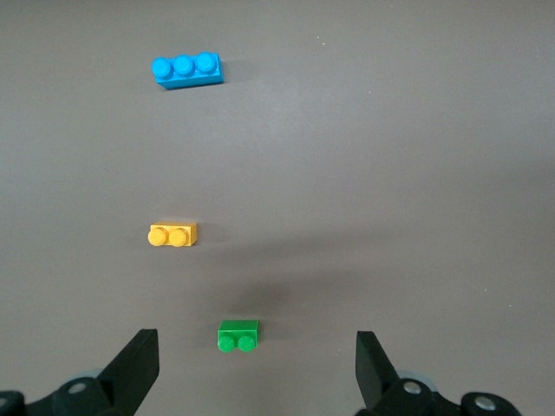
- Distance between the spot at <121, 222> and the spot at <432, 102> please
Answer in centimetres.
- Best guess: 53.3 centimetres.
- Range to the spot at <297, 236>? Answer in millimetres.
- Its depth is about 554 millimetres.
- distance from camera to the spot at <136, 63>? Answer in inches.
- Somewhere near 20.2 inches.
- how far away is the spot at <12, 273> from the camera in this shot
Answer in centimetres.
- The depth is 56.3 centimetres.
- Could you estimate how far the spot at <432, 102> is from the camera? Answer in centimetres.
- Looks like 52.2 centimetres.
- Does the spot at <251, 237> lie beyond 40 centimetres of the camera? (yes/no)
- yes
